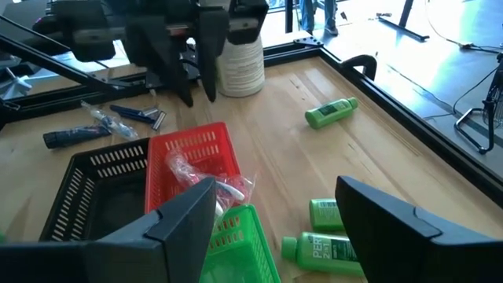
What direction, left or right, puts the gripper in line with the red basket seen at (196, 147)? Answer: Should be left.
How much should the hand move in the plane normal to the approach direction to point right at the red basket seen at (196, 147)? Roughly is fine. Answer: Go 10 centimetres left and 9 centimetres down.
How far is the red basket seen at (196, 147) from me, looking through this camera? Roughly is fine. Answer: Looks like 39 centimetres.
